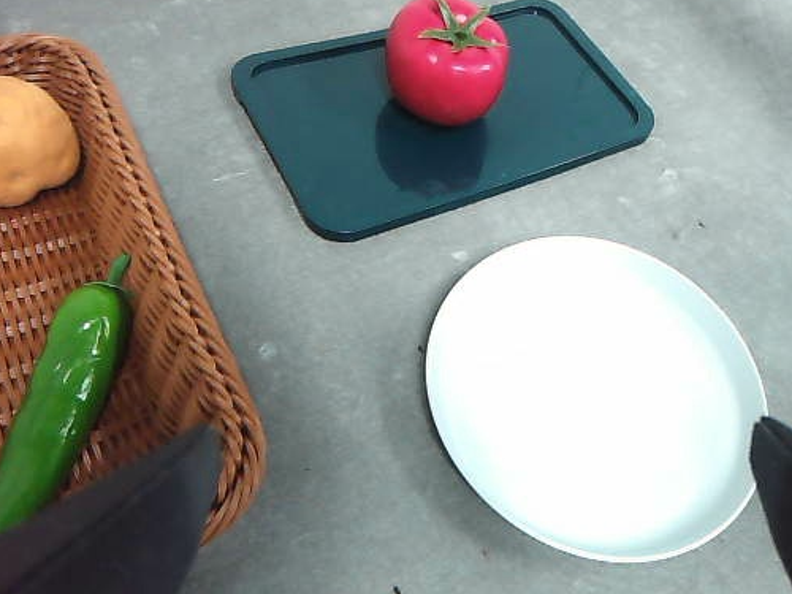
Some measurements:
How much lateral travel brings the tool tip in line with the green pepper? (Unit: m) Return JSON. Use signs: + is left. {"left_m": 0.184}
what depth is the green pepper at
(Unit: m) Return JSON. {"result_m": 0.306}
